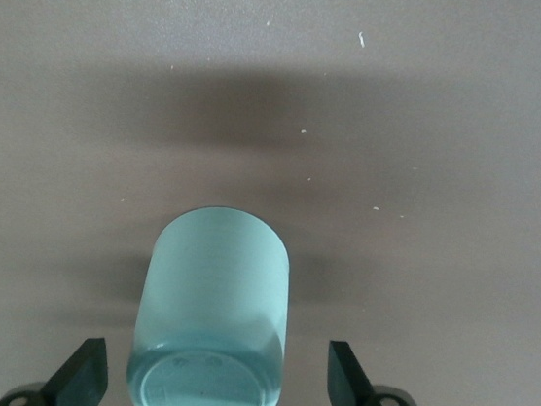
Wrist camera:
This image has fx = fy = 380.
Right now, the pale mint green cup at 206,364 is 4.0 cm from the gripper tips.
